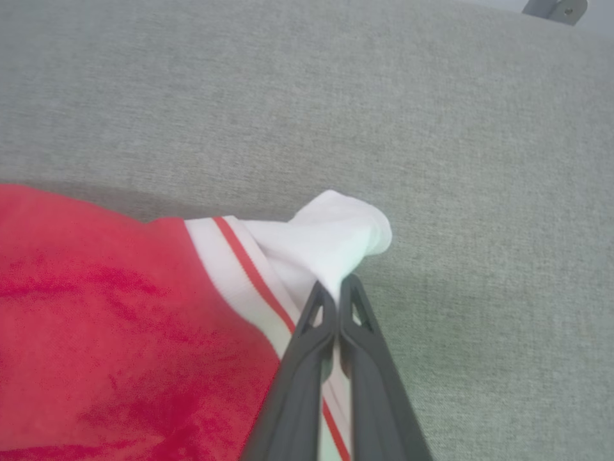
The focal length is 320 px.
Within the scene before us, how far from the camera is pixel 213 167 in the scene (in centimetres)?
17.3

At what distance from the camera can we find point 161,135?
0.179 metres

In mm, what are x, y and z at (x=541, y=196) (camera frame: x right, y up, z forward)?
(136, 19, 170)

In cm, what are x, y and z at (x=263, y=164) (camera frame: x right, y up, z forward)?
(-2.3, 3.6, 17.3)

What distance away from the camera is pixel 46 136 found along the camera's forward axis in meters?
0.175

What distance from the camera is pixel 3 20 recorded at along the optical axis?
203mm

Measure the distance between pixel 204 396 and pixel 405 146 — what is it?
0.519 feet

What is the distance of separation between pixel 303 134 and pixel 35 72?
16.7 cm

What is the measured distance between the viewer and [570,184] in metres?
0.173

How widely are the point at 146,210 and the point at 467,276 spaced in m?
0.168

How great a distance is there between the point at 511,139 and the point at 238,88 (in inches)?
6.59

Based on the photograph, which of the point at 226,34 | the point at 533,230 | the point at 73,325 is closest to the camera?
the point at 73,325

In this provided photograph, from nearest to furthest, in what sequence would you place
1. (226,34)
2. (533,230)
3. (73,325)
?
(73,325) < (533,230) < (226,34)

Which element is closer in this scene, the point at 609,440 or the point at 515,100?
the point at 609,440

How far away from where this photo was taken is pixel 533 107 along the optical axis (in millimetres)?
188

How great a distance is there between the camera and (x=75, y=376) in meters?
0.128

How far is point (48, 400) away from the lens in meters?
0.126

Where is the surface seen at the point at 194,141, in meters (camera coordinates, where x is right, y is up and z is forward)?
(-0.062, 0.049, 0.178)

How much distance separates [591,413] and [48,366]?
0.247m

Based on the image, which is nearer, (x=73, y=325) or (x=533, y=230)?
(x=73, y=325)

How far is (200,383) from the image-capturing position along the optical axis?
13.0 cm

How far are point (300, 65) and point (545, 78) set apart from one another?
165 millimetres

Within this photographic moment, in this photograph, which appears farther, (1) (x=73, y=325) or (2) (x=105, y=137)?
(2) (x=105, y=137)
